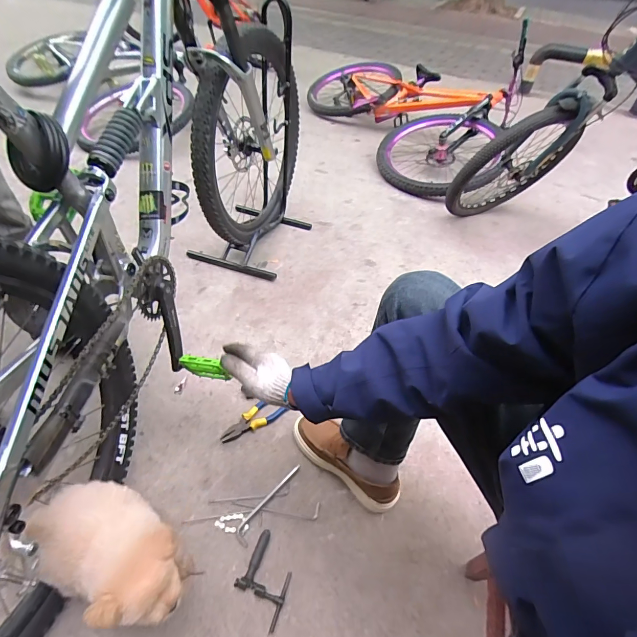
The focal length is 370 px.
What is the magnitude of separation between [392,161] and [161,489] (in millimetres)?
1707

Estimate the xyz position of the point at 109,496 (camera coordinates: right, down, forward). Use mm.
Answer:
(-355, 302, 623)

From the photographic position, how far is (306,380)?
547mm

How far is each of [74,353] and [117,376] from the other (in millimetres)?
102

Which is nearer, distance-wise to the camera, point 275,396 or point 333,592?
point 275,396

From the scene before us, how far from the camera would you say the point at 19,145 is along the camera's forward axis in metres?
0.488

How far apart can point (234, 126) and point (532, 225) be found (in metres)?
1.339

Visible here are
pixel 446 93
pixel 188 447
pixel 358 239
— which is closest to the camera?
pixel 188 447

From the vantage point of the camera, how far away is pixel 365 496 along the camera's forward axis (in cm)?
80.0

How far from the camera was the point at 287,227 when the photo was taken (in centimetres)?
149.7

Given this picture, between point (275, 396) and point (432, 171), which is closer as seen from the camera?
point (275, 396)

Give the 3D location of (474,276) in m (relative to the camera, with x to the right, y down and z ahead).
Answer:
(0.587, -0.159, 1.381)

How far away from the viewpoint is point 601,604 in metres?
0.191

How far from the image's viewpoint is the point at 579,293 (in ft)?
0.756

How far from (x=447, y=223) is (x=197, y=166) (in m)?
1.073

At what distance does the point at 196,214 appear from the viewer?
1.434 metres

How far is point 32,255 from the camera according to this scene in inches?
19.44

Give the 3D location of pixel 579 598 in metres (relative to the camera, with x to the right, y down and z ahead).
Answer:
(0.146, 0.157, 0.206)

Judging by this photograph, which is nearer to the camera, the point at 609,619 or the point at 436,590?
the point at 609,619

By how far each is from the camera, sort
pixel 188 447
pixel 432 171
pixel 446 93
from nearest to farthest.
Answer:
pixel 188 447 → pixel 432 171 → pixel 446 93

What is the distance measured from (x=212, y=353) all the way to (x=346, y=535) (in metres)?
0.589

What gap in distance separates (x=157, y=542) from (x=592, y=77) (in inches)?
62.76

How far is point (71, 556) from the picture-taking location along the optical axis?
0.540m
